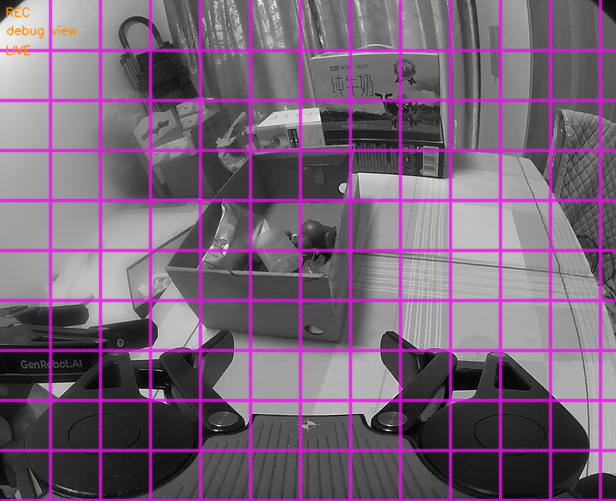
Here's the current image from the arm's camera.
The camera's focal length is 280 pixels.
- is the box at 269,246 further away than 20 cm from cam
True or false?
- true
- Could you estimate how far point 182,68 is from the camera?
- 143.7 cm
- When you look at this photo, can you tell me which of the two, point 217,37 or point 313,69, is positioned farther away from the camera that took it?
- point 217,37
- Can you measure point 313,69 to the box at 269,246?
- 40.6 cm
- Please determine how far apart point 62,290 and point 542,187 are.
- 188.5 cm
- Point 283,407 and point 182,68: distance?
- 201.2 cm
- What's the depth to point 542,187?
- 50.7 cm
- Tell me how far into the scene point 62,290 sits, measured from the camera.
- 102.9 cm
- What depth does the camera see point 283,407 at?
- 31.3 cm
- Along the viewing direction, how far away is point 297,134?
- 64.6 cm
